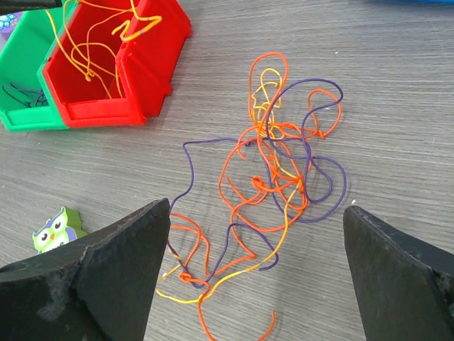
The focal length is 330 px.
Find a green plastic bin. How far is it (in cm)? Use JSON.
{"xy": [31, 44], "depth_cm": 45.7}
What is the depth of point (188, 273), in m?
0.277
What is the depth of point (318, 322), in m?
0.228
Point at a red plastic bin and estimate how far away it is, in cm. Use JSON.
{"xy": [148, 55], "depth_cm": 35.0}
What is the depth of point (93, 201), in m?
0.363
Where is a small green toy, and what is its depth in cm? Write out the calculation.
Location: (60, 231)
Opposite edges: (33, 239), (79, 218)
Size in the image = √((79 − 33)² + (239 − 218)²) = 51 px
Physical size ≈ 5.2 cm
Distance from the camera = focal length × physical size ÷ size in the image = 330 × 5.2 ÷ 51 = 33.6 cm
